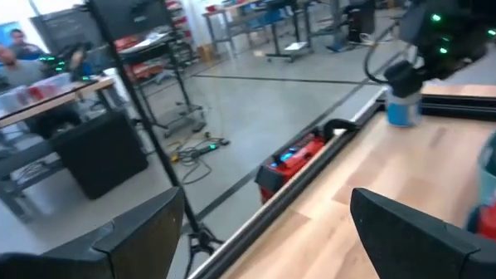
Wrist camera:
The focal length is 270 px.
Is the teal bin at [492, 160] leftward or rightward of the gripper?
right
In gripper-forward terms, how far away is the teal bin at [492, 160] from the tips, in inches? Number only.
9.9
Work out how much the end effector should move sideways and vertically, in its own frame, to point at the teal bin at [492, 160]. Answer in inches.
right: 13.2 / down: 3.3
